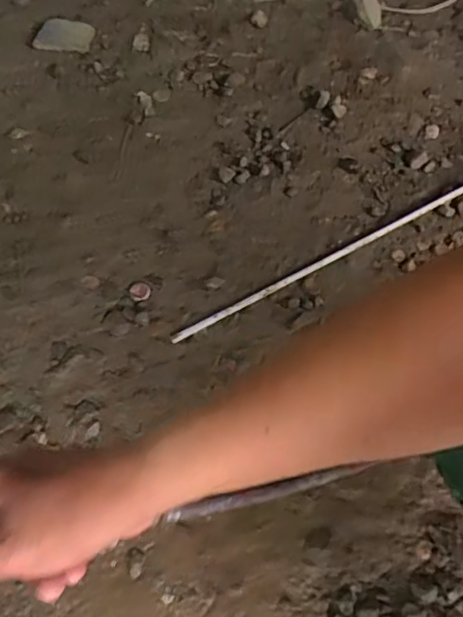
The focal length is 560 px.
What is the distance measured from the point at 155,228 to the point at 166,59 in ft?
1.107

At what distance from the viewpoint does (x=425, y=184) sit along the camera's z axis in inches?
32.30

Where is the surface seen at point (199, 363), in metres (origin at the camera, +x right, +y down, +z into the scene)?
(-0.039, 0.063, 0.718)

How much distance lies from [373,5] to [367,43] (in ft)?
0.258

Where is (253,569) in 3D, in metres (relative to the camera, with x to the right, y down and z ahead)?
(0.024, 0.262, 0.629)

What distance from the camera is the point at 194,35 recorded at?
945 millimetres

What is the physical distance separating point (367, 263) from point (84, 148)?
1.503 ft

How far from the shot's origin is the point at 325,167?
82.7 cm

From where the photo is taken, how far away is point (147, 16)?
951mm

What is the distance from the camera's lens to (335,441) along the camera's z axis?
0.316 metres

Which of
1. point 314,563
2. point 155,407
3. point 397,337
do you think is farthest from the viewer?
point 155,407

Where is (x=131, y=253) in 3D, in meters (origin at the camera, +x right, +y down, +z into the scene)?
(-0.137, -0.079, 0.776)

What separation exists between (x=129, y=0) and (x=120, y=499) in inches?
37.45

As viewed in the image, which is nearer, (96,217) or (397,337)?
(397,337)

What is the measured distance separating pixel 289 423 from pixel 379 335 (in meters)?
0.068

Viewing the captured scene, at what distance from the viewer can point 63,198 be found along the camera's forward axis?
0.811 m

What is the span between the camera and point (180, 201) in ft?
2.660

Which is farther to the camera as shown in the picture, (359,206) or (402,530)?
(359,206)

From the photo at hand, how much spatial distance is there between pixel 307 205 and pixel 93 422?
40.6cm

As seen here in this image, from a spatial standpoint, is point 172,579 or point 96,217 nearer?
point 172,579

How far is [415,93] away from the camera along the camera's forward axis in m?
0.885

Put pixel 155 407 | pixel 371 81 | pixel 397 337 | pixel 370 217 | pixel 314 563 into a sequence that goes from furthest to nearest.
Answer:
pixel 371 81
pixel 370 217
pixel 155 407
pixel 314 563
pixel 397 337

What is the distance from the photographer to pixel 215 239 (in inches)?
30.76
